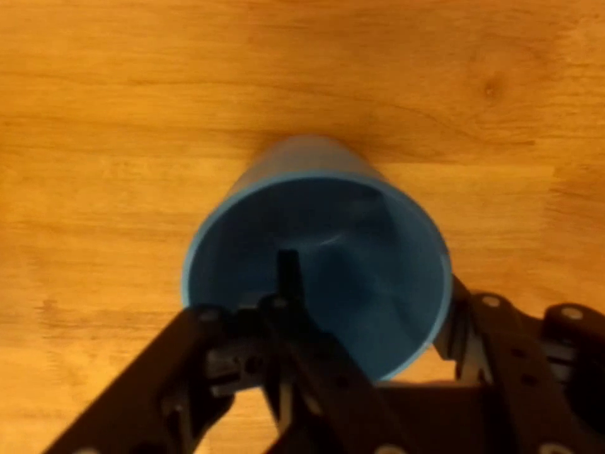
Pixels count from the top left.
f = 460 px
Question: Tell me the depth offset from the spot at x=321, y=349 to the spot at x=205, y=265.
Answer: Around 4.6 cm, I think.

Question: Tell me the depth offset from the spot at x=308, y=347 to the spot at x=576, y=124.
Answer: Around 10.0 cm, I think.

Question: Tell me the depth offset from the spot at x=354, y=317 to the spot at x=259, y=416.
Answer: Around 9.9 cm, I think.

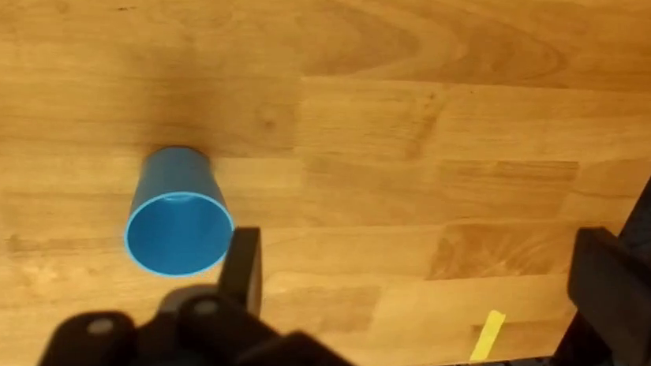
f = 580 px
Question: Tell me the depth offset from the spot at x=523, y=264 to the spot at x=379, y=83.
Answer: Around -17.0 cm, I think.

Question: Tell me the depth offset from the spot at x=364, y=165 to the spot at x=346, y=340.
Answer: Around 13.1 cm, I think.

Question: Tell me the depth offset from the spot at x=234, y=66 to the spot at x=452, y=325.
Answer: Around 23.7 cm, I think.

